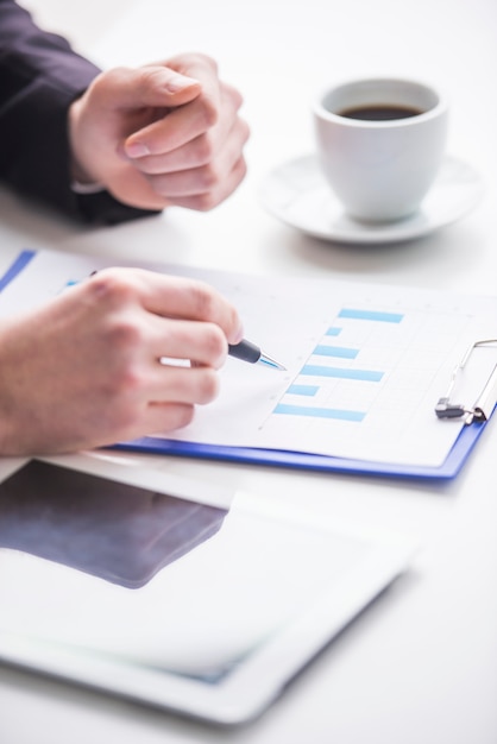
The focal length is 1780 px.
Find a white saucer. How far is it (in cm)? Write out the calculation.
Pixel: (329, 219)
Endpoints: (263, 202), (477, 202)
Size in pixels = 477 − 263 = 214 px
Actual size ≈ 15.1 cm
Depth = focal length × actual size / size in pixels = 1780 × 15.1 / 214 = 125.6 cm
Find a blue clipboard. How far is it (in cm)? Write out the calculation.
Pixel: (313, 461)
Endpoints: (113, 447), (463, 461)
Size in pixels = √((463 − 113)² + (461 − 447)²) = 350 px
Actual size ≈ 19.6 cm
Depth = focal length × actual size / size in pixels = 1780 × 19.6 / 350 = 99.7 cm
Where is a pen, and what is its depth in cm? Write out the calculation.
Pixel: (252, 354)
Endpoints: (230, 345), (285, 369)
Size in pixels = √((285 − 230)² + (369 − 345)²) = 60 px
Actual size ≈ 3.6 cm
Depth = focal length × actual size / size in pixels = 1780 × 3.6 / 60 = 106.8 cm
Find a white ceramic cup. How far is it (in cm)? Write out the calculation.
Pixel: (381, 145)
Endpoints: (376, 221), (385, 79)
Size in pixels = √((385 − 376)² + (221 − 79)²) = 142 px
Actual size ≈ 9.6 cm
Depth = focal length × actual size / size in pixels = 1780 × 9.6 / 142 = 120.3 cm
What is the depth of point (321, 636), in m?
0.877
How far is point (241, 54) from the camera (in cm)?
154.0
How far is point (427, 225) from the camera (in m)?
1.203
